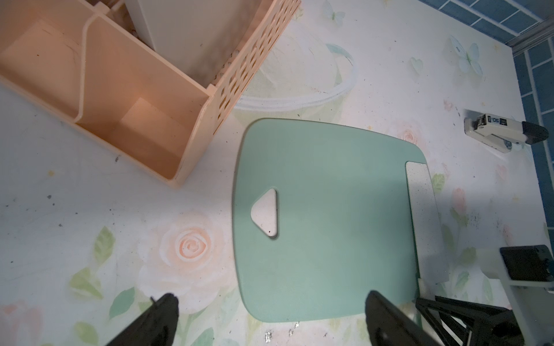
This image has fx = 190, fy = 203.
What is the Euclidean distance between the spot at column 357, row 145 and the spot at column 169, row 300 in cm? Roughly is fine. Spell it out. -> Twenty-nine centimetres
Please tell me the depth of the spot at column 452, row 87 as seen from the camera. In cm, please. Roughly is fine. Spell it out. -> Forty-one centimetres
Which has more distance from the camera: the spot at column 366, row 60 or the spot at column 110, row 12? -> The spot at column 366, row 60
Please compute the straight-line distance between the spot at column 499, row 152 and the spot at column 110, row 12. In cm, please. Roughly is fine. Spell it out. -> Sixty-eight centimetres
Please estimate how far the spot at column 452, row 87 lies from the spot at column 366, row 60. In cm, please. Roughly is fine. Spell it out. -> Twenty-three centimetres
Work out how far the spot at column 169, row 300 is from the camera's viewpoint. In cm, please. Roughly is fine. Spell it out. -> Nine centimetres
